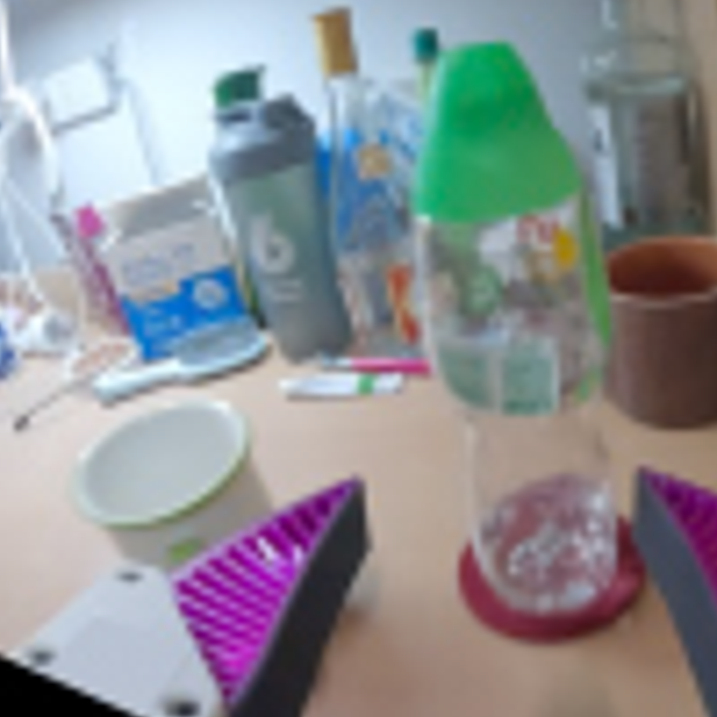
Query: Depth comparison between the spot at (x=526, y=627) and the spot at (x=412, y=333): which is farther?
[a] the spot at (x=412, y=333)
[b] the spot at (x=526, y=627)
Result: a
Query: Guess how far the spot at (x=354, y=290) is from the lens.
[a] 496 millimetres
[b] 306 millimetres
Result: a
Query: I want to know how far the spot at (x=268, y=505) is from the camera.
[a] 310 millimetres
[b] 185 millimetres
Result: a
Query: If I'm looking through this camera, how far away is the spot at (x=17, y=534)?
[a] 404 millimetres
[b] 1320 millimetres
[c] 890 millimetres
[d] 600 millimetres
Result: a
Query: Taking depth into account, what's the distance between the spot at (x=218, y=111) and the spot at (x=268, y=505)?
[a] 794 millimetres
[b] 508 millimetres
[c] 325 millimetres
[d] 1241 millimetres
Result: c
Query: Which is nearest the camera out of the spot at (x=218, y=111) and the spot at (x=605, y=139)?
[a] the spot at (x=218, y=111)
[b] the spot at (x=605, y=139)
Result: b
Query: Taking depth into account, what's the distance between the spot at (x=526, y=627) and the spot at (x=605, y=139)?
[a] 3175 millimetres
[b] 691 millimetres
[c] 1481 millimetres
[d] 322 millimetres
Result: d
